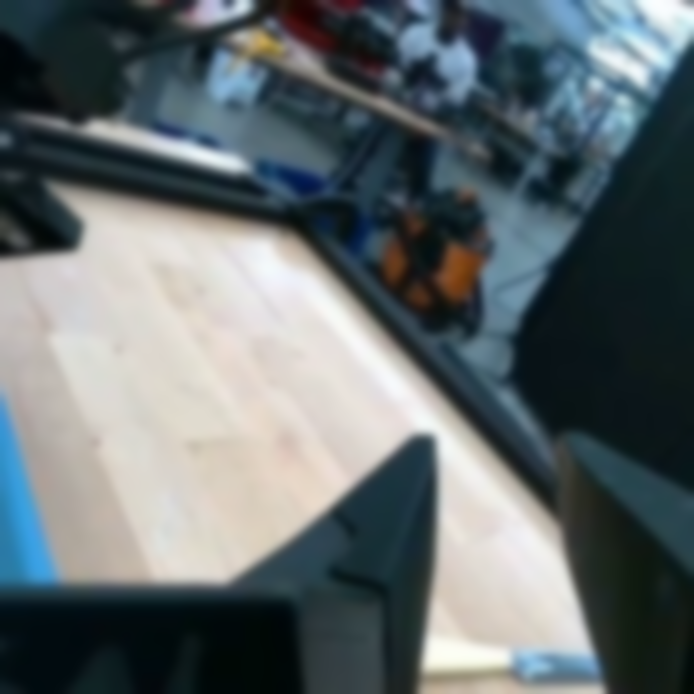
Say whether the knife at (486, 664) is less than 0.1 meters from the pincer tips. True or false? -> False.
